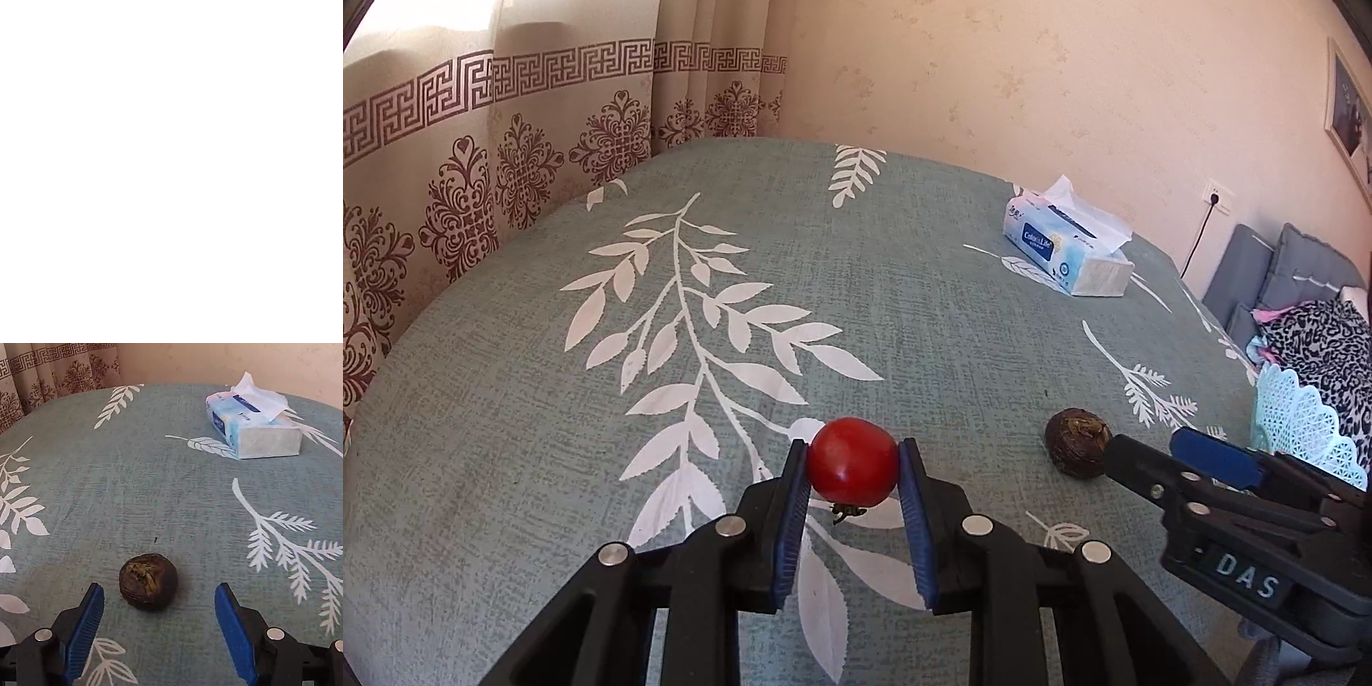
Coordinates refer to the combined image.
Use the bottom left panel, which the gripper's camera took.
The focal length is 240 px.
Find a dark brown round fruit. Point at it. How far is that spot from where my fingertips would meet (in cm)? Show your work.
Where the fingertips would meet: pixel (159, 594), depth: about 12.9 cm
Dark brown round fruit: pixel (148, 581), depth: about 14.5 cm
Forward = object depth - fingertip depth = 14.5 - 12.9 = 1.6 cm
Right of the fingertips: about -0.6 cm
Down from the fingertips: about -0.4 cm
Total distance = sqrt(forward^2 + right^2 + down^2) = sqrt(1.6^2 + (-0.6)^2 + (-0.4)^2) = 1.8 cm
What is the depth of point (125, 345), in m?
0.836
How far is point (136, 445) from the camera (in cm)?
30.0
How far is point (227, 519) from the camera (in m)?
0.201
